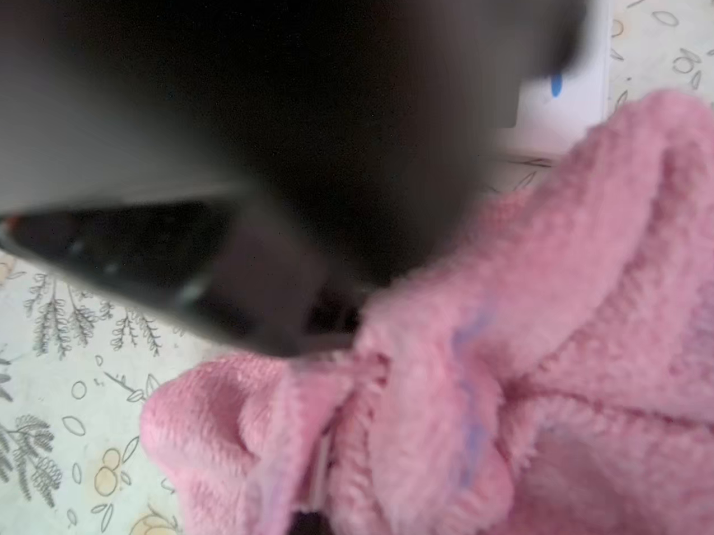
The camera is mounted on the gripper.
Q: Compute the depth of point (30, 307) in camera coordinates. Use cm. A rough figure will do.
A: 13 cm.
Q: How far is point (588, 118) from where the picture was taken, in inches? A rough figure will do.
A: 6 in.
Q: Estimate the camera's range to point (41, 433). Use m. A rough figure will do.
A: 0.12 m.
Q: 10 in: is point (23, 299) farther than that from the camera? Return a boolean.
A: False
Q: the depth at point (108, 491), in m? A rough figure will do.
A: 0.11 m.
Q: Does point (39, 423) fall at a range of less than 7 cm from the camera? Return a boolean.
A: False
